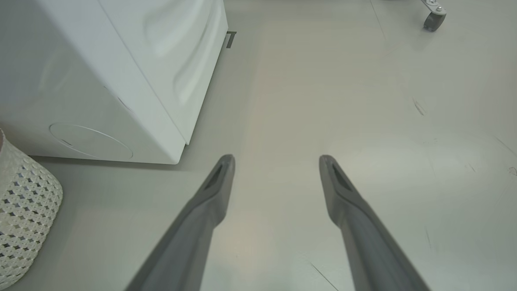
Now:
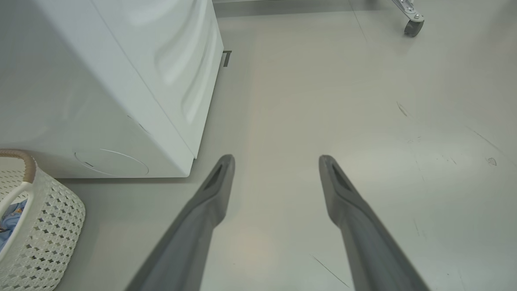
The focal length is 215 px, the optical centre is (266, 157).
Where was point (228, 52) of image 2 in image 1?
[232, 33]
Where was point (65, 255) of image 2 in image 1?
[36, 241]
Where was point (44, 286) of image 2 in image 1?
[7, 275]
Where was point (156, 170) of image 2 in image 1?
[141, 154]
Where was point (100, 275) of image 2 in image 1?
[72, 266]
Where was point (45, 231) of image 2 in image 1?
[11, 214]
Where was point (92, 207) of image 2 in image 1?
[70, 190]
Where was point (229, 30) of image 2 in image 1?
[235, 10]
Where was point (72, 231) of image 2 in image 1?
[44, 215]
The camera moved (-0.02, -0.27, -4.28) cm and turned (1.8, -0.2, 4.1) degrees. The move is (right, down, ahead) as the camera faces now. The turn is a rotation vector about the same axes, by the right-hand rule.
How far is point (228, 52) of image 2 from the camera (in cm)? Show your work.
Match in image 1: (232, 33)
Lens distortion: small
Corrected for the turn = (232, 33) rotated by (-1.8, 0.2, -4.1) degrees = (225, 45)
Disparity in y = 45 - 52 = -7 px, too small to triangulate
Estimated depth ~ 71.1 cm
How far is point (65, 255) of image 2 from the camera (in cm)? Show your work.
Match in image 1: (36, 241)
Lens distortion: too large to triangulate
Estimated depth ~ 34.6 cm
